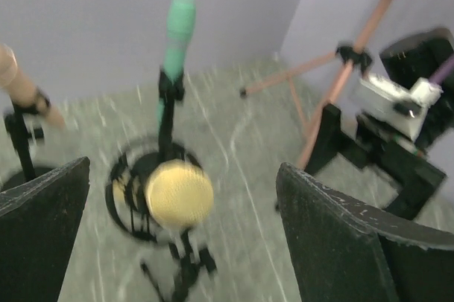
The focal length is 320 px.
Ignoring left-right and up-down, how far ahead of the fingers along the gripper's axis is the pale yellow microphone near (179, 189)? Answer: 3.5 centimeters
